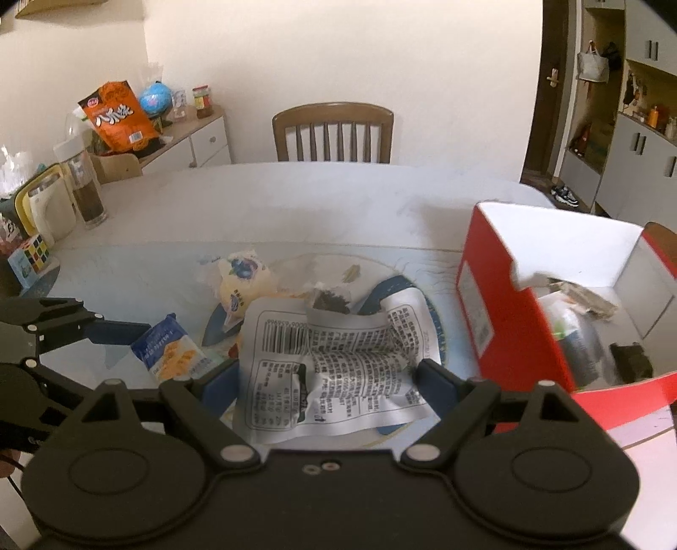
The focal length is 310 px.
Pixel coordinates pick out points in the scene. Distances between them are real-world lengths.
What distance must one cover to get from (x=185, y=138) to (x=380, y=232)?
83.1 centimetres

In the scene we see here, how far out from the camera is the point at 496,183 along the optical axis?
1.835 ft

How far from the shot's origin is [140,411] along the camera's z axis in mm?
75

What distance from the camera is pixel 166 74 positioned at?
998 millimetres

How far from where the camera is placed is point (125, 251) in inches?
17.25

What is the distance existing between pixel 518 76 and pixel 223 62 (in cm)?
117.0

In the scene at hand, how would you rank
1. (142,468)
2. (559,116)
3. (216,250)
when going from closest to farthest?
(142,468) < (216,250) < (559,116)

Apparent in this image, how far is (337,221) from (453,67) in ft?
3.180

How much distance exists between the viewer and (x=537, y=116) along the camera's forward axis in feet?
6.941

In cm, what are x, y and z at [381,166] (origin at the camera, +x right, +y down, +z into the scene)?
(10.2, -24.8, 60.2)

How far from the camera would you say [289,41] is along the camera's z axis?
2.987 ft

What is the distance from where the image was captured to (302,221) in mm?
462

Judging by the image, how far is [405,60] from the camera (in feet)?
3.015

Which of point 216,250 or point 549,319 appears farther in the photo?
point 216,250

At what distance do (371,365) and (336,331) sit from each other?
0.83 inches

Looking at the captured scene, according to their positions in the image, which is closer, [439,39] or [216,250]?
[216,250]

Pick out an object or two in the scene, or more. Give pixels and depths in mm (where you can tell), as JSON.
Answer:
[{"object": "clear bottle", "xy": [85, 186]}, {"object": "wooden chair", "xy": [333, 114], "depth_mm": 1047}]

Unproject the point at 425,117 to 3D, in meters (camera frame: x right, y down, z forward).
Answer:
(0.370, -0.672, 1.067)
